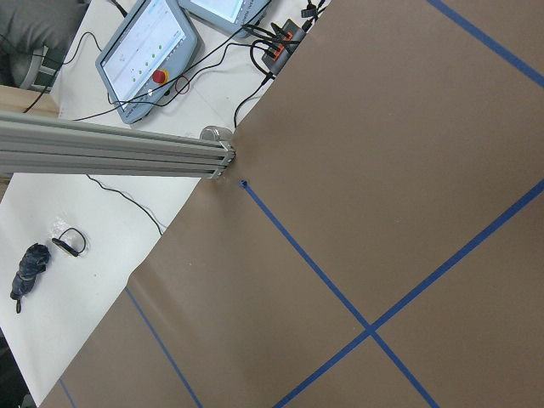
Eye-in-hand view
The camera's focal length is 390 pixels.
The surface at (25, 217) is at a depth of 131.2 centimeters.
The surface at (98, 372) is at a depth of 96.3 centimeters.
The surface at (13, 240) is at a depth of 136.1 centimeters.
